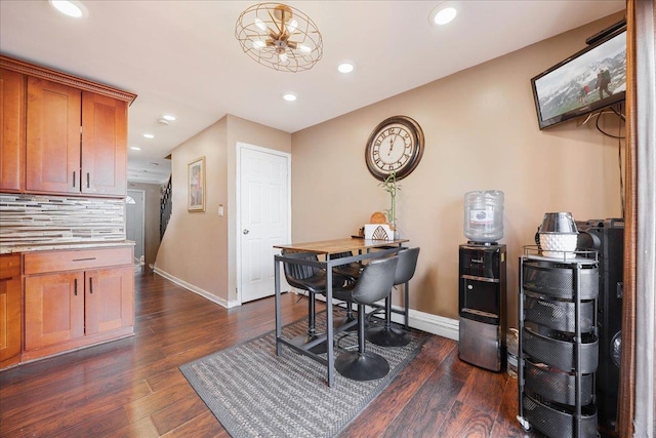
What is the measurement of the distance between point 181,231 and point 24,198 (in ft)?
7.50

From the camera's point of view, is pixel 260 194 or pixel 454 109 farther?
pixel 260 194

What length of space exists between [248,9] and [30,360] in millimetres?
3171

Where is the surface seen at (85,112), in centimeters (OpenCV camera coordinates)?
(-236, -104, 255)

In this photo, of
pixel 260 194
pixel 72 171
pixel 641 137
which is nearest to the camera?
pixel 641 137

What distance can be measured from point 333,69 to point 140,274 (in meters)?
5.77

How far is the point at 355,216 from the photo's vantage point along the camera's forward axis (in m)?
3.37

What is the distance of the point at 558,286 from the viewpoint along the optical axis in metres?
1.34

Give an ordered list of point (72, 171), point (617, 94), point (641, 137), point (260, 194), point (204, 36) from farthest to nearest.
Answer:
point (260, 194)
point (72, 171)
point (204, 36)
point (617, 94)
point (641, 137)

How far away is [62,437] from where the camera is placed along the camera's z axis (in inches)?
55.0

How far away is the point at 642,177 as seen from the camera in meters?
1.21

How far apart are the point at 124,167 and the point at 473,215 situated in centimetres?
347

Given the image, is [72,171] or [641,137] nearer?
[641,137]

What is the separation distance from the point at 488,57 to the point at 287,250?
94.2 inches

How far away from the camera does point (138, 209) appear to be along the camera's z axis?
7.34m

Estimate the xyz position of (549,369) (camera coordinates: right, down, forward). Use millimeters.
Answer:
(1157, 786, 1365)

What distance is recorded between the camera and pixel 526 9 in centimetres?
172

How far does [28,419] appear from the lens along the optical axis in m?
1.53

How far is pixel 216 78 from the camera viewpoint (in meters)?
2.57

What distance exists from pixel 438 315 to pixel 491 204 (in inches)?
47.5

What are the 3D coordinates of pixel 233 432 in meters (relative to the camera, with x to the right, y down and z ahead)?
(-0.52, 1.16, 1.43)

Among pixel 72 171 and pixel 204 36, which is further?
pixel 72 171

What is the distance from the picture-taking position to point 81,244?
241 centimetres
